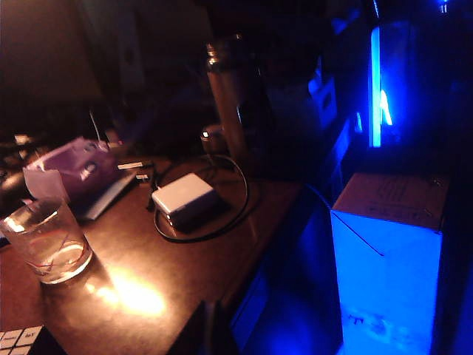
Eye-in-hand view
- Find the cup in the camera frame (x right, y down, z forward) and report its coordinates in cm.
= (-24.1, 6.7, 41.3)
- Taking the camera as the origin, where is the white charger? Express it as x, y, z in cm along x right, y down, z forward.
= (-8.0, 3.2, 49.8)
